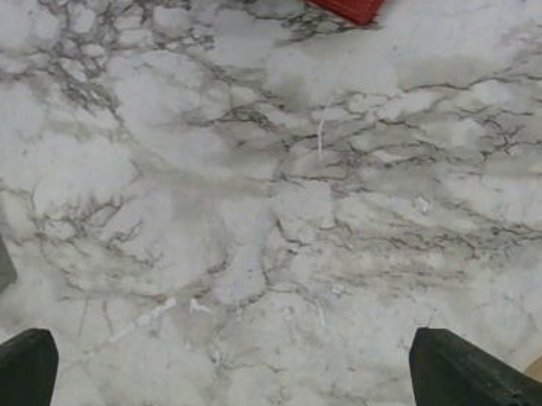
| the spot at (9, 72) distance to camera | 56.0 cm |
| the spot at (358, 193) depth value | 37.9 cm |
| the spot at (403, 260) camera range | 35.7 cm |
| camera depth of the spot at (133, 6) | 50.5 cm |
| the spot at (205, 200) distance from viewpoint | 43.0 cm |
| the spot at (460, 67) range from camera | 37.0 cm |
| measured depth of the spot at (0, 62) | 56.8 cm |
